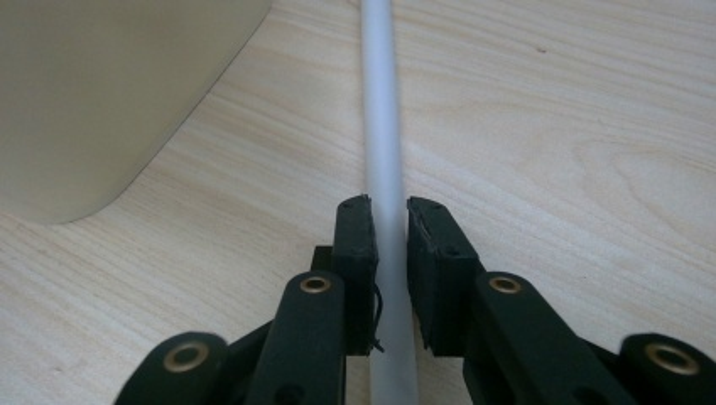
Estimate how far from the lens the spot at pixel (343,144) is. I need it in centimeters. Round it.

13 centimeters

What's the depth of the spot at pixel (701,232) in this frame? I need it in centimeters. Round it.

11 centimeters

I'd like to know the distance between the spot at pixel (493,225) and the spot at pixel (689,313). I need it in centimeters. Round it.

6 centimeters

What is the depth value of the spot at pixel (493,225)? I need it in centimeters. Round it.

12 centimeters

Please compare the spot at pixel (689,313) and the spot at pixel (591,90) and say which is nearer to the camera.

the spot at pixel (689,313)

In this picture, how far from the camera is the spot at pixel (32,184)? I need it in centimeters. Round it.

10 centimeters

